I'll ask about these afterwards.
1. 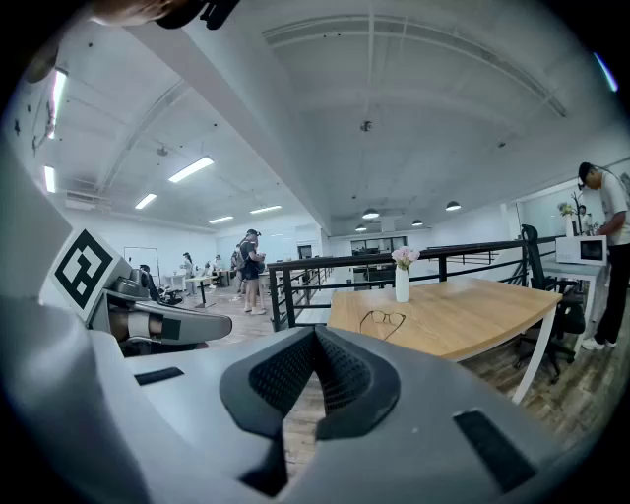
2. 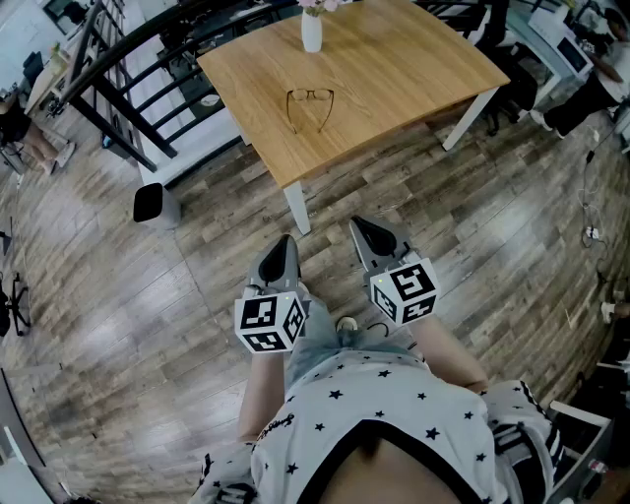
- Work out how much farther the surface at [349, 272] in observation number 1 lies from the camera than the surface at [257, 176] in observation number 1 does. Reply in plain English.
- From the camera, the surface at [349, 272] in observation number 1 is more distant than the surface at [257, 176] in observation number 1 by 326 cm.
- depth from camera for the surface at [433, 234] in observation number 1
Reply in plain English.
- In camera coordinates, the surface at [433, 234] in observation number 1 has a depth of 520 cm.
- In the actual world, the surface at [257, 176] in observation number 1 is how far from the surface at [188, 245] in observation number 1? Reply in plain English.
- The surface at [188, 245] in observation number 1 lies at a distance from the surface at [257, 176] in observation number 1 of about 341 cm.
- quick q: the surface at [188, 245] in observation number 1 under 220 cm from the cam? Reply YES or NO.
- NO
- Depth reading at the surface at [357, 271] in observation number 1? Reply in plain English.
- In camera coordinates, the surface at [357, 271] in observation number 1 has a depth of 679 cm.
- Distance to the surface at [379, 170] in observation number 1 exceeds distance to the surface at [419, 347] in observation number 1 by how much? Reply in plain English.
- The depth gap between the surface at [419, 347] in observation number 1 and the farther surface at [379, 170] in observation number 1 is 321 cm.
